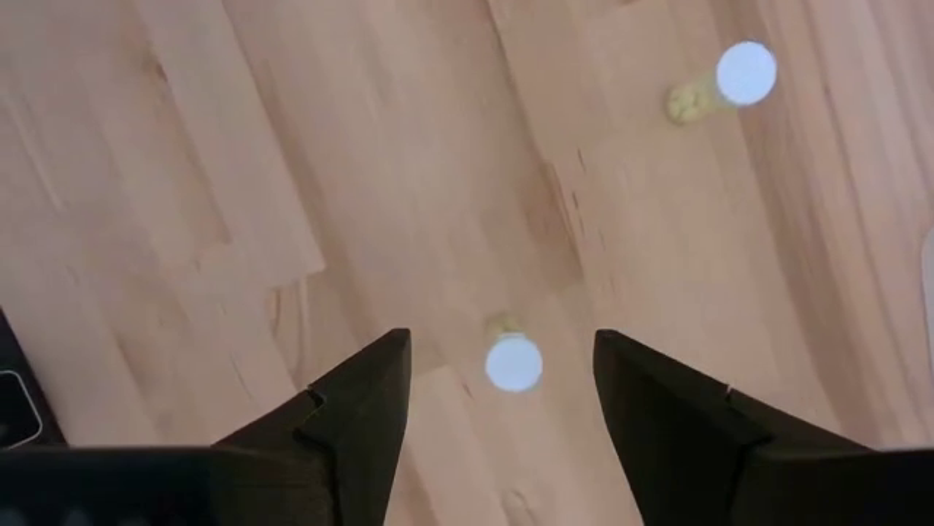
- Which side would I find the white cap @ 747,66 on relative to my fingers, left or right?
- right
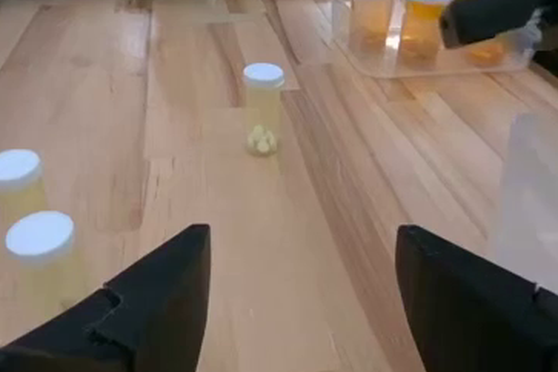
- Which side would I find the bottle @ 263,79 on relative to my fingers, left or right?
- left
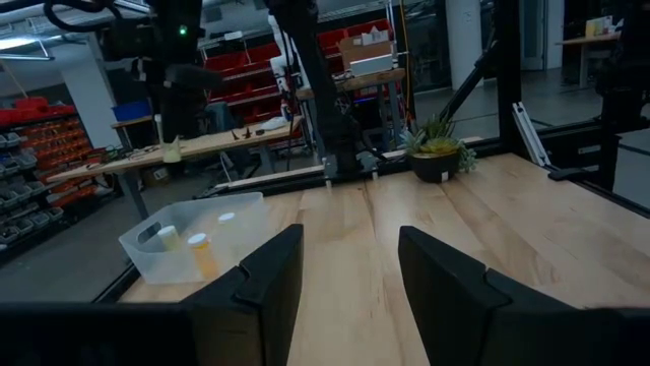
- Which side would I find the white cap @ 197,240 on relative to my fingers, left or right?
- left
